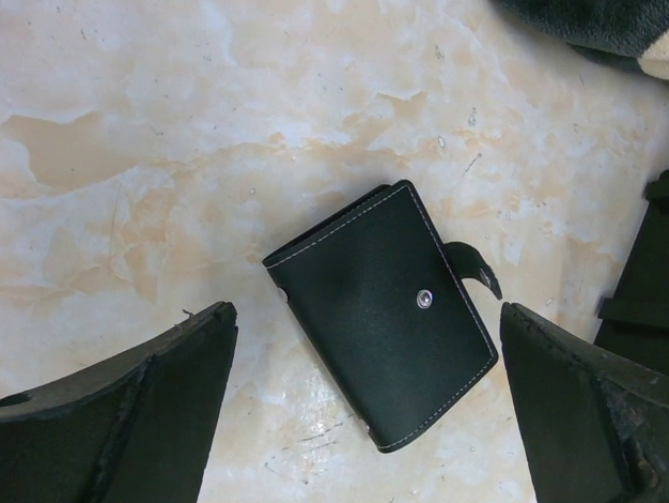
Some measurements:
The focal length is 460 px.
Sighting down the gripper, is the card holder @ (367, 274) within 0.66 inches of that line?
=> Nope.
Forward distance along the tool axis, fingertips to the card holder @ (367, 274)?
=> 4.1 centimetres.
